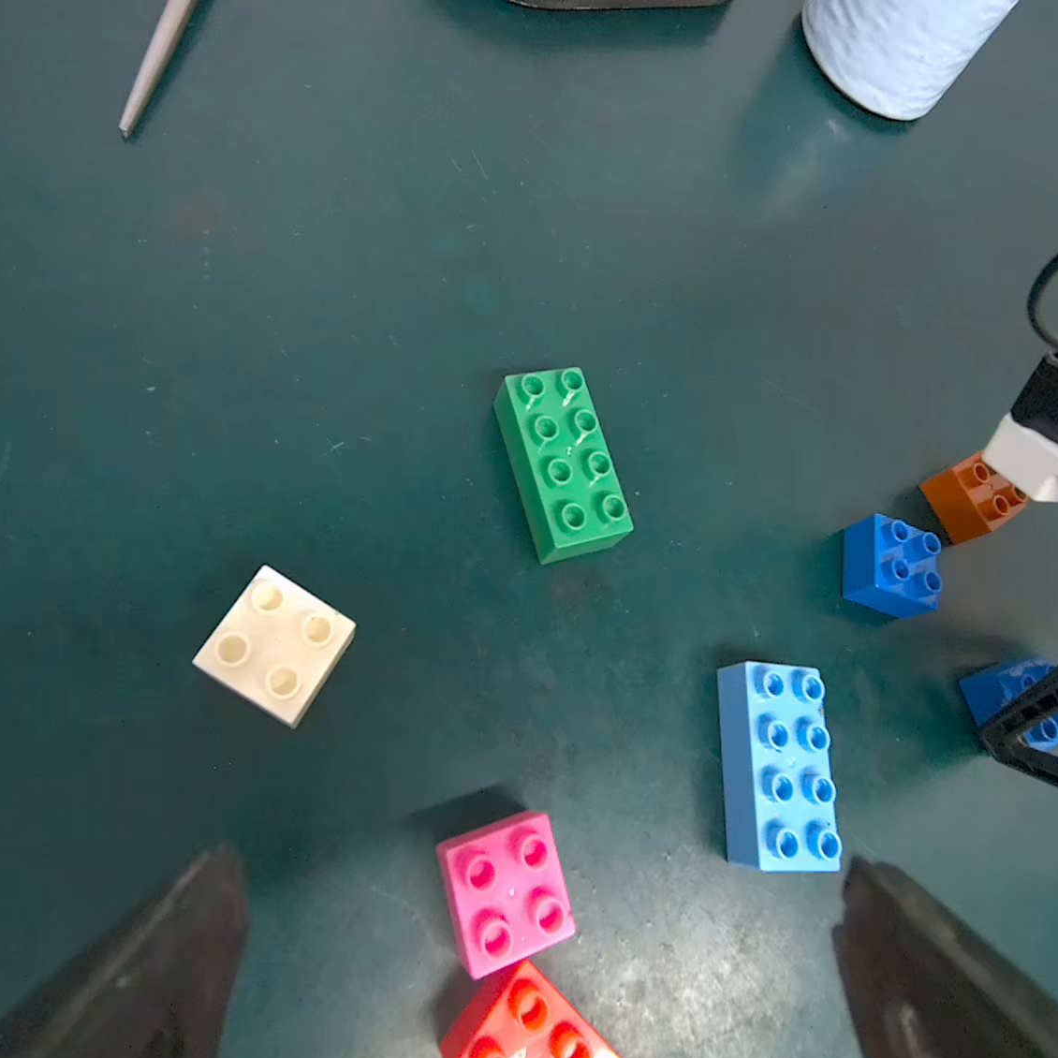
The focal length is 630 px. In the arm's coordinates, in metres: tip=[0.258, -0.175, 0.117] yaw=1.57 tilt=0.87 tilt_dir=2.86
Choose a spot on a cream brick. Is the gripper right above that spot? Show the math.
Cream brick: at (273, 644)
Spot straight below the gripper: (446, 857)
Gap right in the image ~ -0.052 m
Gap up in the image ~ 0.052 m
Image right, in the arm's axes = (cos(yaw), sin(yaw)) = (cos(1.57), sin(1.57)) = (0.001, 1.000)
Image up, in the arm's axes = (-sin(yaw), cos(yaw)) = (-1.000, 0.001)
Move = gap right * image right + gap up * image up = -0.052 * (0.001, 1.000) + 0.052 * (-1.000, 0.001) = (-0.052, -0.052) m
Target = tip + move = (0.258, -0.175) + (-0.052, -0.052) = (0.206, -0.227) m
Length of the move = sqrt((-0.052)**2 + (-0.052)**2) = 0.074 m
Lined up (within 0.02 m)? 0.074 >= 0.02, so no
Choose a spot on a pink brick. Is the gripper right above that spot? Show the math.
Pink brick: at (506, 892)
Spot straight below the gripper: (446, 857)
Gap right in the image ~ 0.017 m
Gap up in the image ~ -0.009 m
Image right, in the arm's axes = (cos(yaw), sin(yaw)) = (cos(1.57), sin(1.57)) = (0.001, 1.000)
Image up, in the arm's axes = (-sin(yaw), cos(yaw)) = (-1.000, 0.001)
Move = gap right * image right + gap up * image up = 0.017 * (0.001, 1.000) + (-0.009) * (-1.000, 0.001) = (0.009, 0.017) m
Target = tip + move = (0.258, -0.175) + (0.009, 0.017) = (0.267, -0.158) m
Length of the move = sqrt(0.009**2 + 0.017**2) = 0.019 m
Lined up (within 0.02 m)? 0.019 < 0.02, so yes
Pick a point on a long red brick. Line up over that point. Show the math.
Long red brick: at (548, 1056)
Spot straight below the gripper: (446, 857)
Gap right in the image ~ 0.030 m
Gap up in the image ~ -0.047 m
Image right, in the arm's axes = (cos(yaw), sin(yaw)) = (cos(1.57), sin(1.57)) = (0.001, 1.000)
Image up, in the arm's axes = (-sin(yaw), cos(yaw)) = (-1.000, 0.001)
Move = gap right * image right + gap up * image up = 0.030 * (0.001, 1.000) + (-0.047) * (-1.000, 0.001) = (0.047, 0.030) m
Target = tip + move = (0.258, -0.175) + (0.047, 0.030) = (0.305, -0.145) m
Length of the move = sqrt(0.047**2 + 0.030**2) = 0.056 m
Already lined up (within 0.02 m)? 0.056 >= 0.02, so no
